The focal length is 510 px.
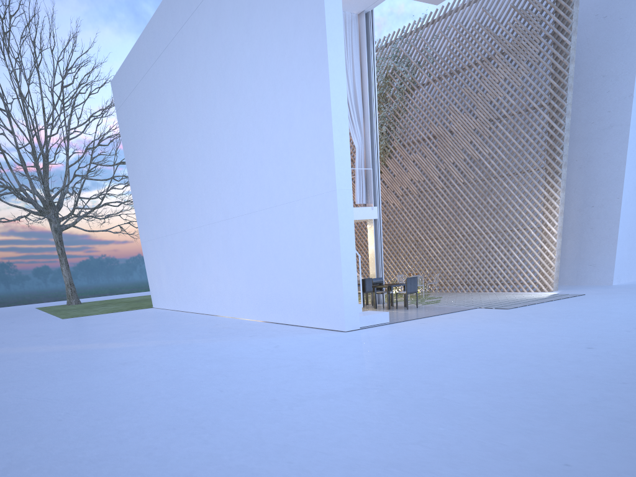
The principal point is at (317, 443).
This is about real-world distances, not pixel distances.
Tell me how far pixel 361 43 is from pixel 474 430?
6.98 metres

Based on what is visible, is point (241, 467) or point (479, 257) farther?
point (479, 257)

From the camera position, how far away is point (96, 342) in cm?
652

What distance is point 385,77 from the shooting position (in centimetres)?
884

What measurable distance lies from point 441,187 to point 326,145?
168 inches

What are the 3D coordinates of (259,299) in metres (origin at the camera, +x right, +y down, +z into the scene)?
(-0.80, -1.99, 7.03)

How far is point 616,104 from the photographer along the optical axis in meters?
7.14

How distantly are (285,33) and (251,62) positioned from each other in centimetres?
80

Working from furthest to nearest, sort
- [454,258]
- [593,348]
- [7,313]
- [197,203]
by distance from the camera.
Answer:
[7,313], [454,258], [197,203], [593,348]

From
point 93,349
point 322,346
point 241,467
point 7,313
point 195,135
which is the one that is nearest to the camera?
point 241,467

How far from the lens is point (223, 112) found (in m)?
6.57

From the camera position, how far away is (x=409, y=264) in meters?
9.49

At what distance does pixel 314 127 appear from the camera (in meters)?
5.07

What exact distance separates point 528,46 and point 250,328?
539cm

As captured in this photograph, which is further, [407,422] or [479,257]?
[479,257]

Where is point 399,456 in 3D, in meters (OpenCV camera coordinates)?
(0.33, 0.05, 2.09)

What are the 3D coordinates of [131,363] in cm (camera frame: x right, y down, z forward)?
(-174, -75, 478)

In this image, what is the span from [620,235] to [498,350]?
5.34m

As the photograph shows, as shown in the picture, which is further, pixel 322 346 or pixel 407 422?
pixel 322 346

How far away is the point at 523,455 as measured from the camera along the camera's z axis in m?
1.99

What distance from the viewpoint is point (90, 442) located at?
2.62 metres

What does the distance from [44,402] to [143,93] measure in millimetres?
7848

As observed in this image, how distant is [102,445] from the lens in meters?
2.55
